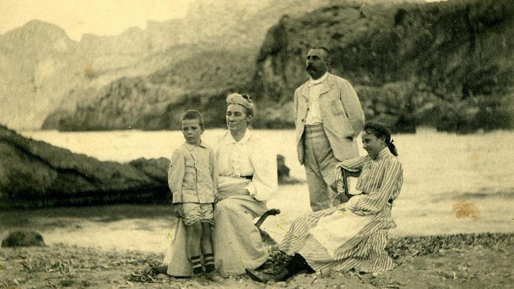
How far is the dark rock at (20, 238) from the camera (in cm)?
556.2
